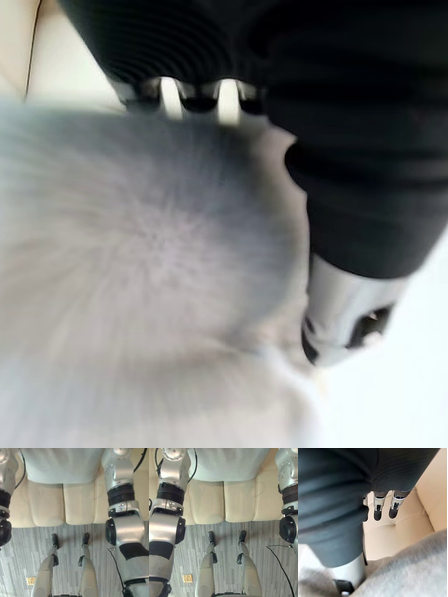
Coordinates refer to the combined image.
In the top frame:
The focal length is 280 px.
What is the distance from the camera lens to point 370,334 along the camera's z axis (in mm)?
83

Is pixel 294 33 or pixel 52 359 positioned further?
pixel 52 359

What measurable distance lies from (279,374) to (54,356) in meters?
0.094

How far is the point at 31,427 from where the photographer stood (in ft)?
0.349

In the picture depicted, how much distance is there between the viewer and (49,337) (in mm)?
120

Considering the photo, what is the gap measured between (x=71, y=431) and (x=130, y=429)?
26 mm

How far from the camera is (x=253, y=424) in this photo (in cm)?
10.4

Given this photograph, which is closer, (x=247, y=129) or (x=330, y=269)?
(x=330, y=269)

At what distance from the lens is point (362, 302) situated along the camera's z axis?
73mm

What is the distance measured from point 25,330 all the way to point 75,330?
0.066 feet

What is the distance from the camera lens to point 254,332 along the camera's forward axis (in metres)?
0.128

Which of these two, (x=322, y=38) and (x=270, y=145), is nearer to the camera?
(x=322, y=38)

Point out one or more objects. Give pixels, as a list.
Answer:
- cushion (113, 262)

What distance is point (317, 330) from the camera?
0.087 metres

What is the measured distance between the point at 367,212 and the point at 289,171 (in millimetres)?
18

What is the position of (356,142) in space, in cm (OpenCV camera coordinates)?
(2.2, -1.4, 4.7)

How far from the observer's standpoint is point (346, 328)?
3.19 inches

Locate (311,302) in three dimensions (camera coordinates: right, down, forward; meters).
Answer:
(0.026, 0.024, 0.084)
